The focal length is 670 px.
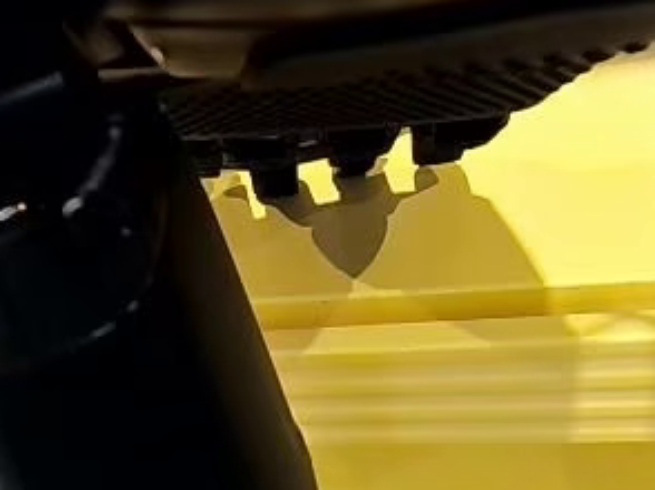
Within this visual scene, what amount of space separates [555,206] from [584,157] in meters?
0.022

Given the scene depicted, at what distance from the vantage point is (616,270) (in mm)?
171

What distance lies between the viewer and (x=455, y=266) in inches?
7.15

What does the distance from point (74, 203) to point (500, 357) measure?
0.422 feet

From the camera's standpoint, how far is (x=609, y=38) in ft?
0.226

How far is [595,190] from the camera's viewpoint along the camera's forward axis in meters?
0.193

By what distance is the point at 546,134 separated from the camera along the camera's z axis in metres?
0.214

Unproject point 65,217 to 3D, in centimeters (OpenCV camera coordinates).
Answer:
(-2.4, -0.3, 6.1)

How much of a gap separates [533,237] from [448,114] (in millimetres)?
106

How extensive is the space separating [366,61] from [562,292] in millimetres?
121

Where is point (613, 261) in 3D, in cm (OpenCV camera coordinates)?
(7.0, 0.5, 17.3)

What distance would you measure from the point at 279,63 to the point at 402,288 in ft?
0.396

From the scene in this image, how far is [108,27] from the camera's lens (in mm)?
58

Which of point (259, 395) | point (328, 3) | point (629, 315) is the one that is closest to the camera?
point (328, 3)

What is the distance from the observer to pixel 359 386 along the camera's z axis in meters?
0.179

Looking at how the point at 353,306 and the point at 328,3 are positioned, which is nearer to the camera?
the point at 328,3

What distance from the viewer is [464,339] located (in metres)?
0.169

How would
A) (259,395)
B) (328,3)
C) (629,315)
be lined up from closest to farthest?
(328,3), (259,395), (629,315)

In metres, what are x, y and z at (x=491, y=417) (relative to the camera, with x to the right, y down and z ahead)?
(0.044, 0.046, 0.181)

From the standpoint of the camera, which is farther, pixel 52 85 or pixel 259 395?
pixel 259 395

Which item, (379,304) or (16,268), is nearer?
(16,268)

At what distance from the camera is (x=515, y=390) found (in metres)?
0.174
